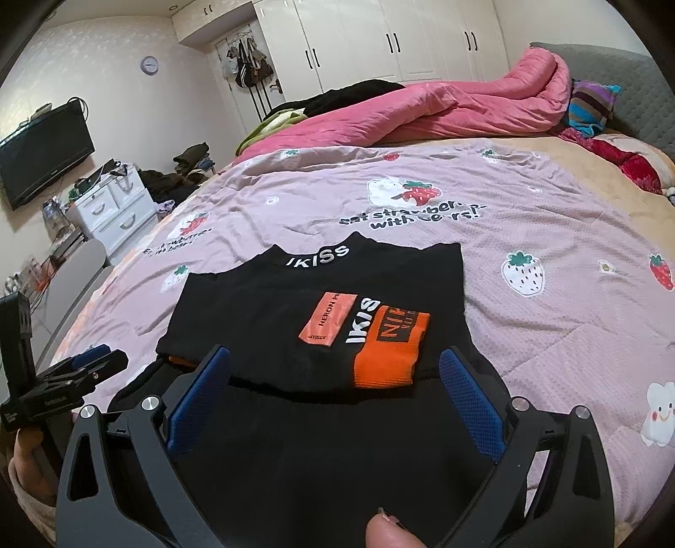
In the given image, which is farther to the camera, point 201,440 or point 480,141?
point 480,141

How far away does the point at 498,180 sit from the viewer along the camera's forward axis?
0.431 meters

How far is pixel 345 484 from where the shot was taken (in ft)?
0.452

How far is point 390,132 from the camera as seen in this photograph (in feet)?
2.519

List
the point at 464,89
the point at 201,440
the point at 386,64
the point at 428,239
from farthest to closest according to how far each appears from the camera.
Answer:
the point at 386,64 → the point at 464,89 → the point at 428,239 → the point at 201,440

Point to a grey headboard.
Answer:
(633, 97)

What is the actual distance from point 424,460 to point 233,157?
3485 mm

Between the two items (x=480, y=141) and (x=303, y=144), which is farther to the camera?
(x=303, y=144)

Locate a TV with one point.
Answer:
(44, 153)

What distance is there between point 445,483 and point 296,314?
0.736 feet

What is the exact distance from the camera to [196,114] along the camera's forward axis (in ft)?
7.081

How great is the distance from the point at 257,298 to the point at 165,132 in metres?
2.525

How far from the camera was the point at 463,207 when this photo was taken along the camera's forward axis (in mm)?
380

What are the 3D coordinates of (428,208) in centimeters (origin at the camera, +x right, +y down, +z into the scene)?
(15.8, -11.8, 41.0)

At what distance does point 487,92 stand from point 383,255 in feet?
3.554

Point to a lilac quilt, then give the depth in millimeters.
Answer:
[527, 337], 194 millimeters

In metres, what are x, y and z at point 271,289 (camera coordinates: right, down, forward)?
(-0.085, 0.016, 0.334)

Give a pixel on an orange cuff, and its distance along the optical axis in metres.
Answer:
(390, 354), 0.206 metres

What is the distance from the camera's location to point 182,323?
308 millimetres

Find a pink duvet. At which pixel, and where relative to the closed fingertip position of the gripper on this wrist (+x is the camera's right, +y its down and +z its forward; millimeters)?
[443,114], offset (403, -650, 641)

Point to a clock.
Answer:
[149, 65]

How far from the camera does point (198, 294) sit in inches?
13.91

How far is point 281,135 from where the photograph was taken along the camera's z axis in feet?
3.010
